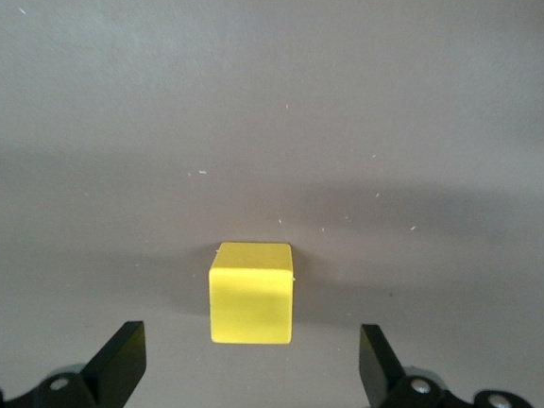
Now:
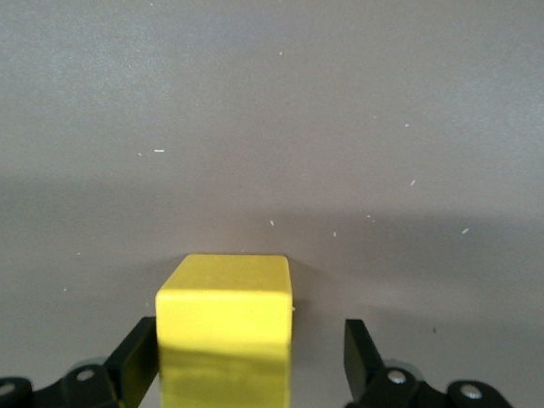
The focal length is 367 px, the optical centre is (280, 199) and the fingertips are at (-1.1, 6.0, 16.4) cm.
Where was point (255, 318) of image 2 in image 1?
[271, 285]
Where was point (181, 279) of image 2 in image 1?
[223, 260]
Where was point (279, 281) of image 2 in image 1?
[285, 262]
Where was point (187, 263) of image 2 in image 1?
[223, 248]
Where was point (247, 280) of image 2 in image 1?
[265, 262]
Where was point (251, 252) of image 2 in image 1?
[266, 241]
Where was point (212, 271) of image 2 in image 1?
[242, 255]
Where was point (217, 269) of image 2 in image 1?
[244, 253]
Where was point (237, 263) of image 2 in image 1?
[257, 249]
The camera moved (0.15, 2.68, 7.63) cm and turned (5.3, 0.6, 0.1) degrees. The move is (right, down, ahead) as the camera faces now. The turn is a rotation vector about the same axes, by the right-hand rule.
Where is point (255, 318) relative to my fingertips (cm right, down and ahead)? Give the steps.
Same point in image 1: (271, 285)
Lens distortion: small, but the shift is too small to rely on once the turn is undone
Depth ~ 13.1 cm
Right of the camera = (x - centre x) * depth / focal length = (255 - 280) * 13.1 / 367 = -0.9 cm
Down from the camera = (y - centre y) * depth / focal length = (318 - 199) * 13.1 / 367 = 4.2 cm
From the fingertips = (right, down, depth) - fingertips = (-0.9, 4.2, 13.1) - (-1.1, 6.0, 16.4) = (0.2, -1.8, -3.3) cm
Would the fingertips close on that exact spot? no
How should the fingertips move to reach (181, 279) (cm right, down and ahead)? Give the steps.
Same point in image 1: (223, 260)
Lens distortion: small
Without the rotation = (223, 260) rotated by (-5.3, -0.6, -0.1) degrees = (218, 296)
Parallax in x = 218 - 181 = 37 px
Pixels from centre = 218 - 280 = -62 px
Depth = (focal length * move right - pixels from centre * move ahead) / parallax = (367 * 0.15 - (-62) * 7.63) / 37 = (55.05 - (-473.06)) / 37 = 528.11 / 37 = 14.3 cm
Right of the camera = (x - centre x) * depth / focal length = (181 - 280) * 14.3 / 367 = -3.9 cm
Down from the camera = (y - centre y) * depth / focal length = (279 - 199) * 14.3 / 367 = 3.1 cm
From the fingertips = (right, down, depth) - fingertips = (-3.9, 3.1, 14.3) - (-1.1, 6.0, 16.4) = (-2.8, -2.9, -2.1) cm
Would the fingertips close on that exact spot? no
